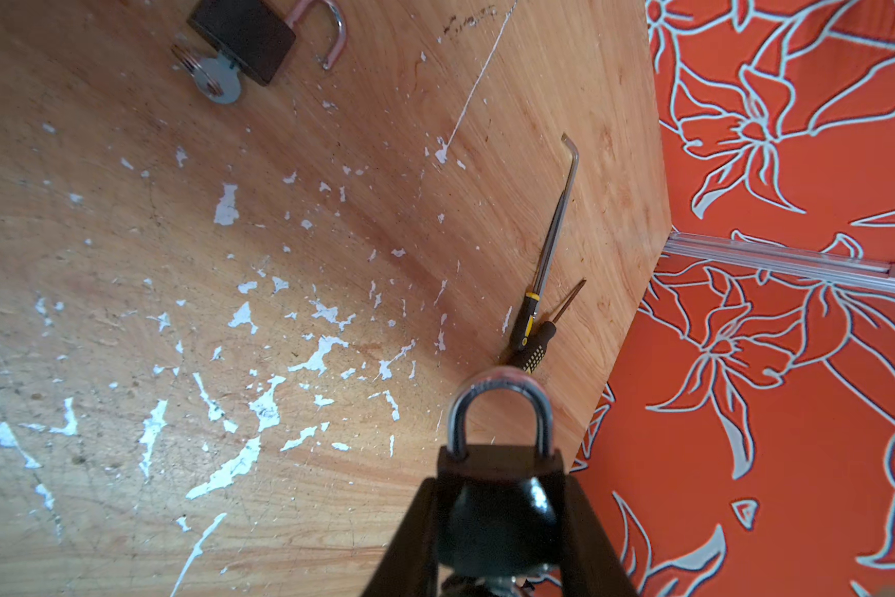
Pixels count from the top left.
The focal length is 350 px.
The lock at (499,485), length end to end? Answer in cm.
4.9
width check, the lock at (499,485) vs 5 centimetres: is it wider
no
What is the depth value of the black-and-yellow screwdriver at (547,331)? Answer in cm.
41.3
